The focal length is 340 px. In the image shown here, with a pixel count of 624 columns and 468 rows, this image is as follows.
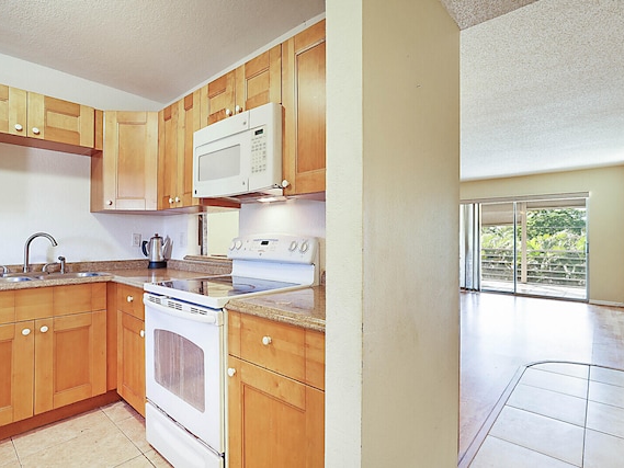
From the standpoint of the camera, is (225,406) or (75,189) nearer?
(225,406)

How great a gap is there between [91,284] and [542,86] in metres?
3.68

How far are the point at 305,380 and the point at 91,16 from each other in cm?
226

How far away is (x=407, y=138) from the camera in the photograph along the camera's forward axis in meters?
1.06

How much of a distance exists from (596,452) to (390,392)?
1.69 meters

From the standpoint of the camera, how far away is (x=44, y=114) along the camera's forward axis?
89.5 inches

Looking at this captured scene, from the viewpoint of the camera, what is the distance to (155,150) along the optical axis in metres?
2.60

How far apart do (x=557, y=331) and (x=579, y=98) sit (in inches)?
104

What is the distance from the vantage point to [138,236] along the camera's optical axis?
3.06 m

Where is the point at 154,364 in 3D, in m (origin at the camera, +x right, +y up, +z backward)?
(-0.85, -0.71, -1.84)

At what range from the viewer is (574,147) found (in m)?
4.38

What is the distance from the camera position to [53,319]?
2.06 metres

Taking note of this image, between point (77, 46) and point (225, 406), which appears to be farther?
point (77, 46)

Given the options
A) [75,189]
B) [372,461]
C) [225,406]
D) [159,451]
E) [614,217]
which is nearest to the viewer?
[372,461]

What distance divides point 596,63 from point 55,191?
13.3 ft

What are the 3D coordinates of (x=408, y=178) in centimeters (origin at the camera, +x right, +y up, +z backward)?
(31, 18, -107)

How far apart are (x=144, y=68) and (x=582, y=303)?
6.94 m

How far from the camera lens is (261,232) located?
2282 millimetres

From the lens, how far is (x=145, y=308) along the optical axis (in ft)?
6.31

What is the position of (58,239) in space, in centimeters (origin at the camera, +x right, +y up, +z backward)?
(-194, -4, -263)

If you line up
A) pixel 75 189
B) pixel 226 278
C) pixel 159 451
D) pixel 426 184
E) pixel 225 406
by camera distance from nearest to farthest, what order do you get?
1. pixel 426 184
2. pixel 225 406
3. pixel 159 451
4. pixel 226 278
5. pixel 75 189

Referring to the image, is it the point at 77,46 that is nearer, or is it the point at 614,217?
the point at 77,46

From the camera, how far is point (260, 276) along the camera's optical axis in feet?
6.83
